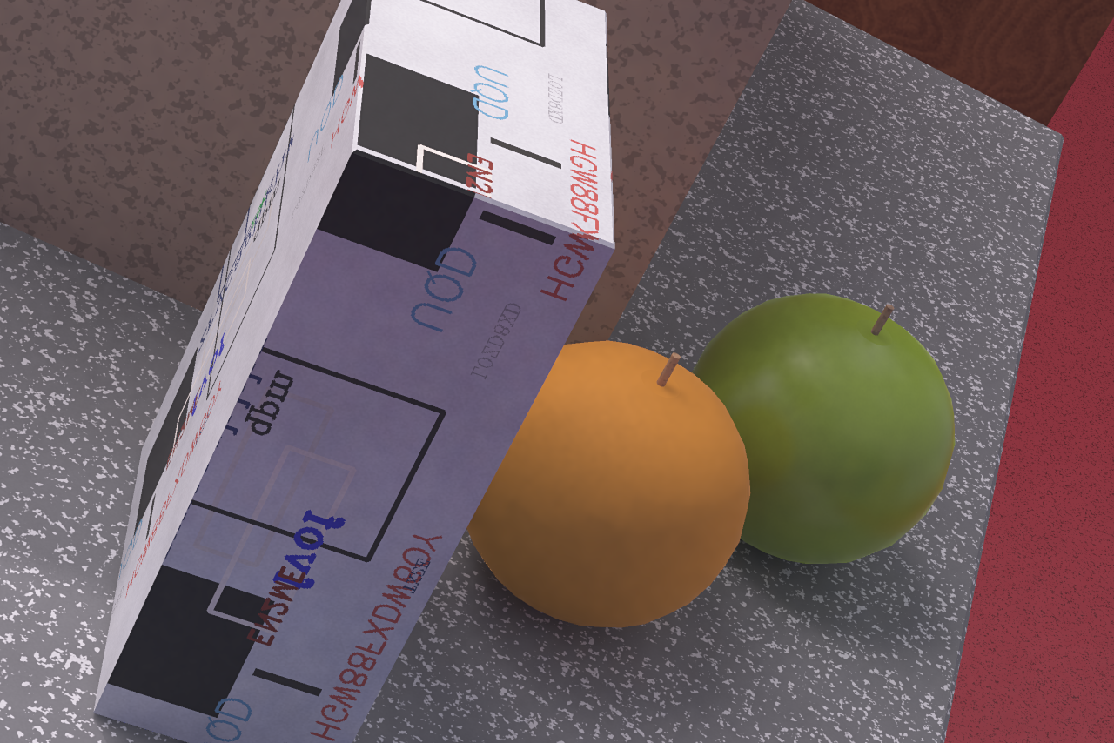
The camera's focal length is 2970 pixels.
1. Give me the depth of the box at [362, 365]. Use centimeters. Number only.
67.2
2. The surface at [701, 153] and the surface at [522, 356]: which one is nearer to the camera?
surface at [522, 356]
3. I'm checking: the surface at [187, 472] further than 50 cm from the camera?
yes
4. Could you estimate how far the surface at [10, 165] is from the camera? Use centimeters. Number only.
86.7
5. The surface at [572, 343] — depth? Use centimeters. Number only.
87.4
